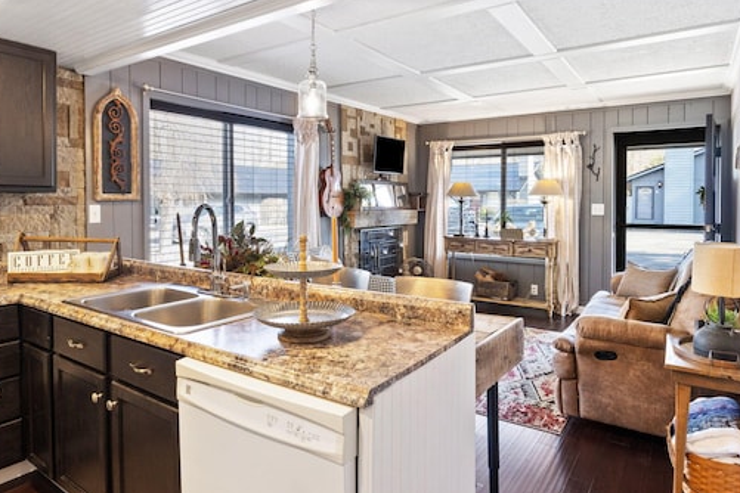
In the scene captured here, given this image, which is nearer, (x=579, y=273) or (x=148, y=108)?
(x=148, y=108)

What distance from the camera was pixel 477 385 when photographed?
6.40 ft

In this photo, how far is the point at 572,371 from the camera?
313 cm

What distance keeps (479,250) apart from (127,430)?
5.16 m

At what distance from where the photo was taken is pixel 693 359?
93.9 inches

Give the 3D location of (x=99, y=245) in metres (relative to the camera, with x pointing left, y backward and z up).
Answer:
(1.81, -3.30, 0.01)

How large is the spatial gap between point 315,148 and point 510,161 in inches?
115

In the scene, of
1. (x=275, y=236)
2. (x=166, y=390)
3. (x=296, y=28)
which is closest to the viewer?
(x=166, y=390)

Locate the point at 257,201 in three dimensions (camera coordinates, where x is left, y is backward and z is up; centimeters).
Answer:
(103, -459, 41)

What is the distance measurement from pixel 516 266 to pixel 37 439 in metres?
5.62

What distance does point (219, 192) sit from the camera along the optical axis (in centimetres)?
419

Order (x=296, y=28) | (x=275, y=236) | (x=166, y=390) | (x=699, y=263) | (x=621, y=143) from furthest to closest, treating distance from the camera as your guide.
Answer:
(x=621, y=143) > (x=275, y=236) > (x=296, y=28) > (x=699, y=263) > (x=166, y=390)

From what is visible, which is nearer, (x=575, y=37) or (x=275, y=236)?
(x=575, y=37)

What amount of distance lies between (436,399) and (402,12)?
7.64 ft

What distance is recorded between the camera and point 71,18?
241cm

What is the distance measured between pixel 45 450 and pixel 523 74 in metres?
4.34

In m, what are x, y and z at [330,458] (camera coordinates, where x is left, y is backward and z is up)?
(0.09, -1.19, -0.49)

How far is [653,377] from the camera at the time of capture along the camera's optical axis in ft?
9.42

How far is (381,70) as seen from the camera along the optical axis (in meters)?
4.28

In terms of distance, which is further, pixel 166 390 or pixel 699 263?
pixel 699 263

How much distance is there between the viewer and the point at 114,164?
3.35 meters

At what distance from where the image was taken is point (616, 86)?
199 inches

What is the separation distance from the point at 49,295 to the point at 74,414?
23.1 inches
